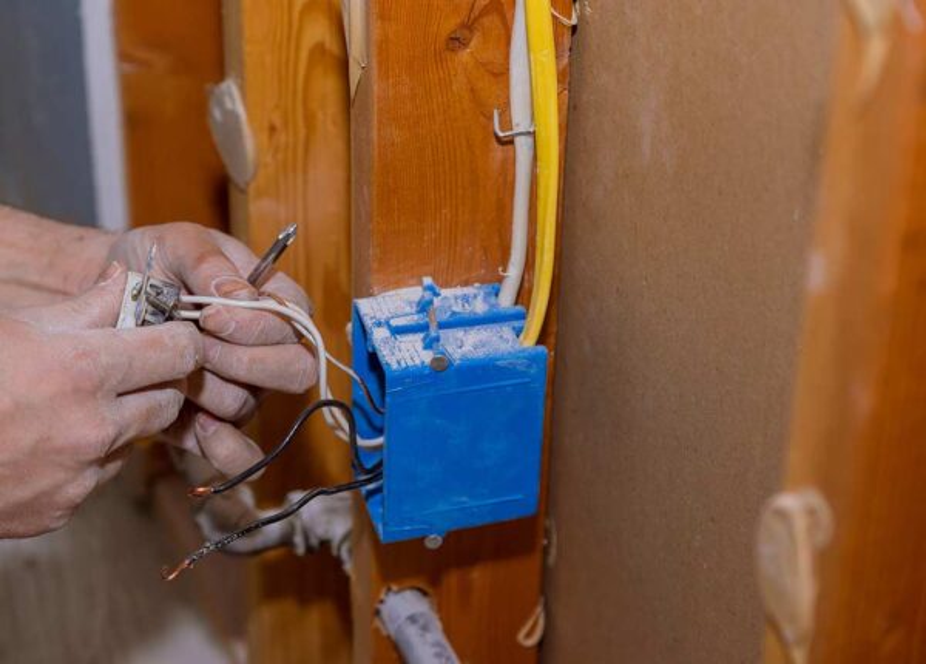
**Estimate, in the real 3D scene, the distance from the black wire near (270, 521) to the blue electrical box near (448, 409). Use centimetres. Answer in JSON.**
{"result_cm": 9.4}

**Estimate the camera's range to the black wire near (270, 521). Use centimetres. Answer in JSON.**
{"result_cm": 72.0}

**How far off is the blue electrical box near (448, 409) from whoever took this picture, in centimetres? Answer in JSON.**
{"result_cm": 69.0}

